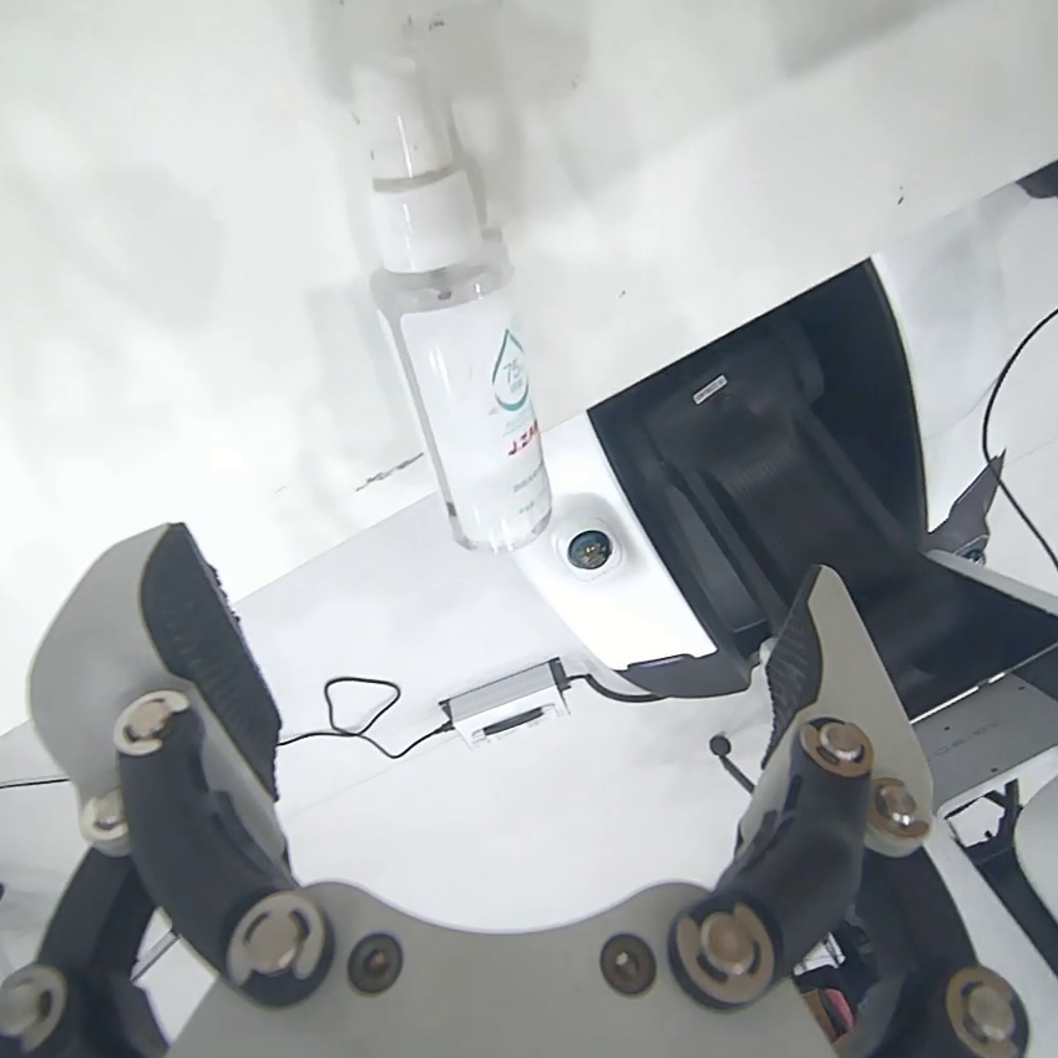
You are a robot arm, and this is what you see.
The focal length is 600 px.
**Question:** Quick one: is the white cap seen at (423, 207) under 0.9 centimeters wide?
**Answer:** nope

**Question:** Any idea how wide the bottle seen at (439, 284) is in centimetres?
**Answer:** approximately 3.3 centimeters

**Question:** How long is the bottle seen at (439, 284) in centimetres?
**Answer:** approximately 13.7 centimeters

